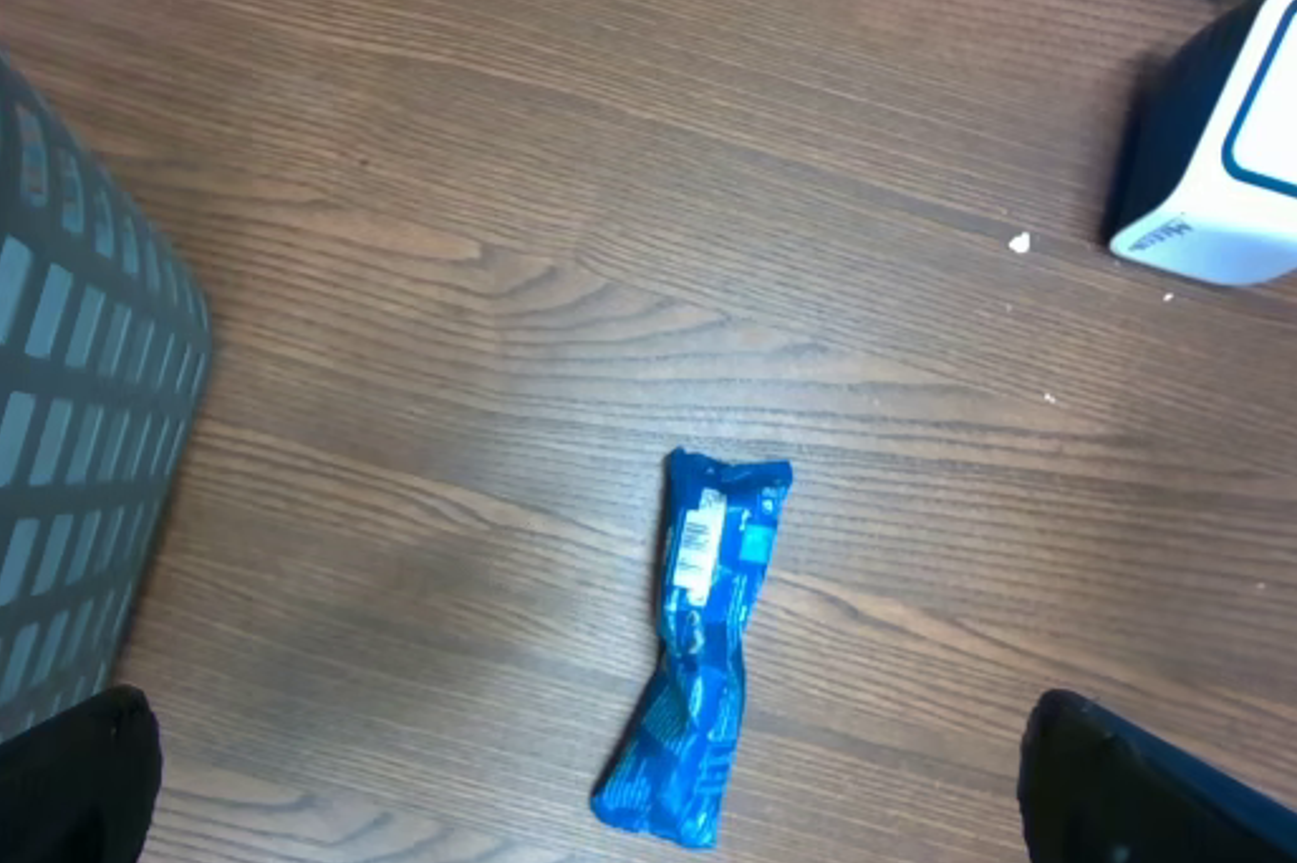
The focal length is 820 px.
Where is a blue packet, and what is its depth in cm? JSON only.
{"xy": [662, 788], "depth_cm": 38.2}
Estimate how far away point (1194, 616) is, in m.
0.437
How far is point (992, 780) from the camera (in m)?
0.424
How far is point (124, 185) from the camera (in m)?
0.402
